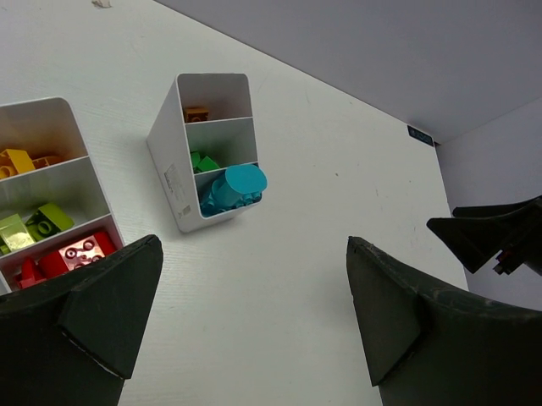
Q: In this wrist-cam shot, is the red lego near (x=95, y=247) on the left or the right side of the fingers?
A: Left.
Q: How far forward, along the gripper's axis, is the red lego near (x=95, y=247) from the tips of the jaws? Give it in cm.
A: 8.5 cm.
